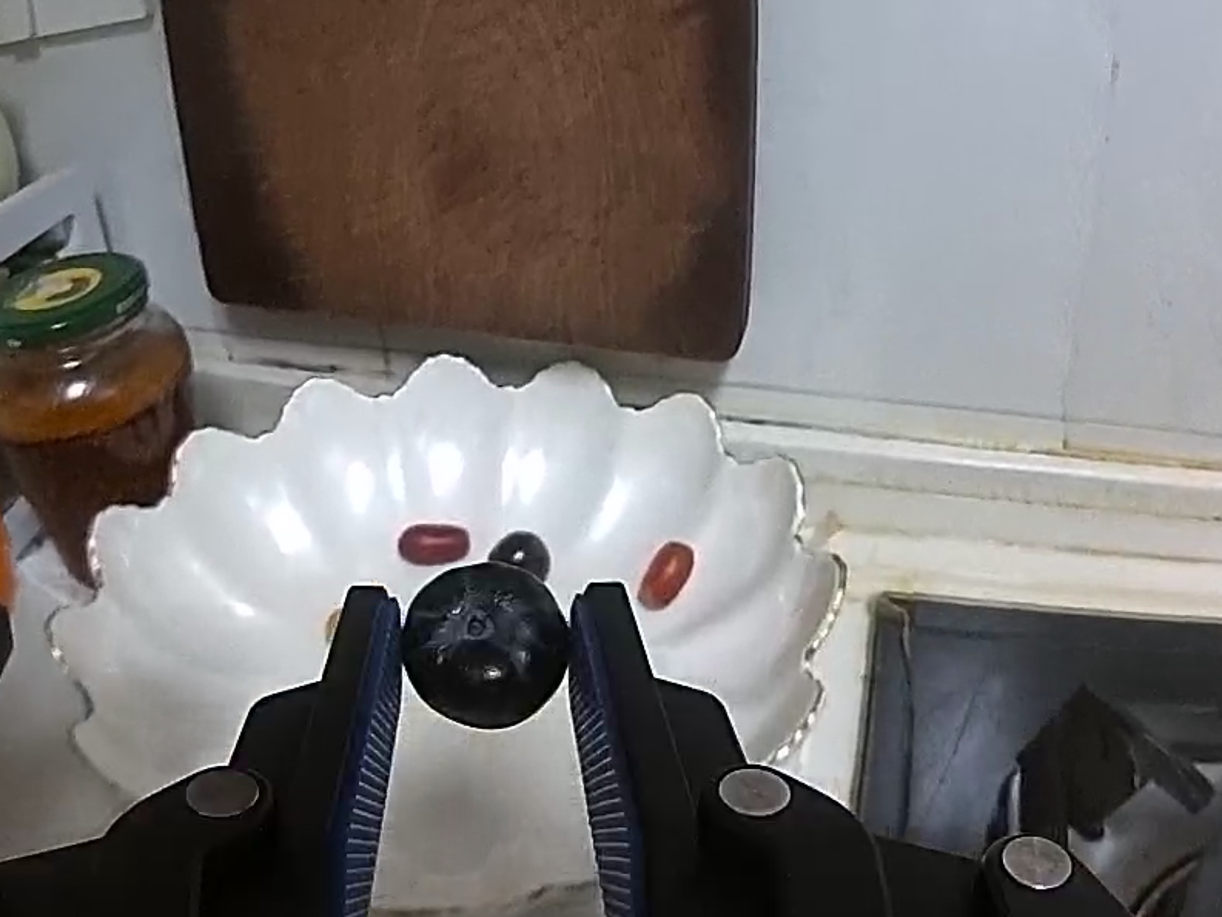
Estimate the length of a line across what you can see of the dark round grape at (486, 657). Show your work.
Actual size ≈ 2.2 cm
Edges: (486, 563), (486, 728)
Apparent size = 728 - 563 = 165 px
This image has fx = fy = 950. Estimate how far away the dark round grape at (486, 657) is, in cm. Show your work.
Depth = focal length * actual size / apparent size = 950 * 2.2 / 165 = 12.7 cm
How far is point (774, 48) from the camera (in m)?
0.35
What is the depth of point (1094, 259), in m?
0.34
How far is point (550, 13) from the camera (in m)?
0.35
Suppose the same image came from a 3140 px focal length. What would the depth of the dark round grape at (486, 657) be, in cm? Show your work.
Depth = focal length * actual size / apparent size = 3140 * 2.2 / 165 = 41.9 cm
